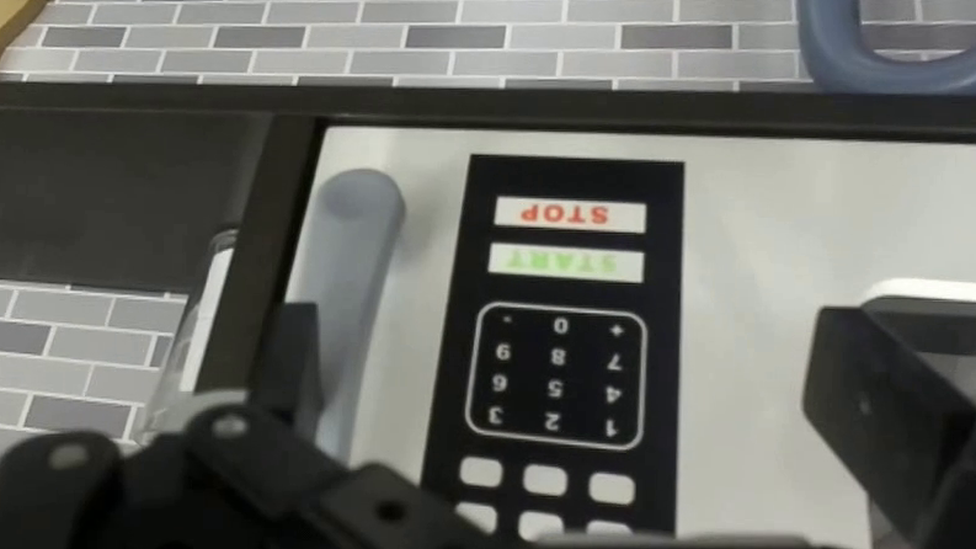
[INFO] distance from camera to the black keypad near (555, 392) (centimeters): 18
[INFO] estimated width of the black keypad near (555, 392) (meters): 0.03
